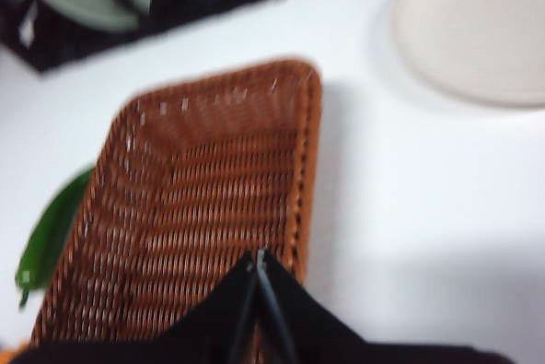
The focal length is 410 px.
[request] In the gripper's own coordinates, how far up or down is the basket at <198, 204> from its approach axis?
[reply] The up/down move of the end effector in its own frame that lines it up with the basket at <198, 204> is 7.2 cm down.
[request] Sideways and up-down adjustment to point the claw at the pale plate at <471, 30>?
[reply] Adjust 16.3 cm to the right and 6.4 cm up.
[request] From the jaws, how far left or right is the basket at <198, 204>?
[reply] Something like 5.0 cm to the left.
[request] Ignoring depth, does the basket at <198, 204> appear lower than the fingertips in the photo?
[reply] No.
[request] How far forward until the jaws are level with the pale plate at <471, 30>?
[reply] I'd say 23.5 cm.
